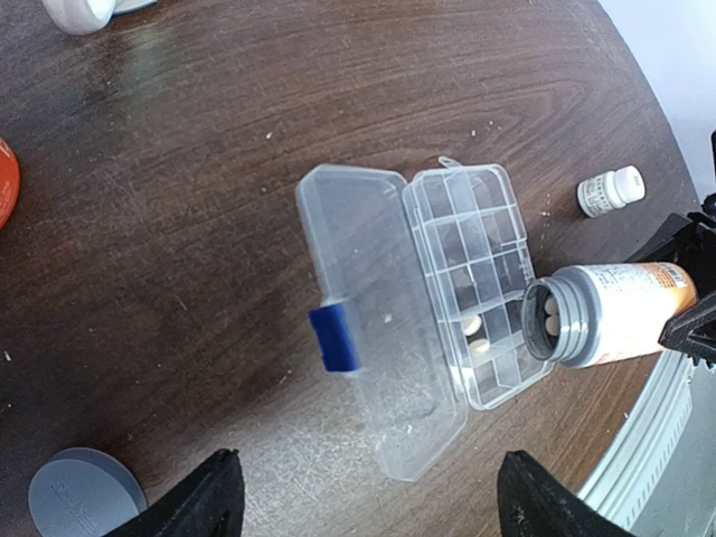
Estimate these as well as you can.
**Is it wrong to say the round grey cap near (85,495) isn't to the left of the small white bottle near (610,190)? Return JSON.**
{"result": "yes"}

**After exchanging the positions of the round grey cap near (85,495) and the small white bottle near (610,190), would the camera see the small white bottle near (610,190) as the nearer of the two? Return JSON.**
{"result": "yes"}

**With x set to the round grey cap near (85,495)'s center column, would img[:, x:] contain the small white bottle near (610,190)'s center? Return JSON.**
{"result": "yes"}

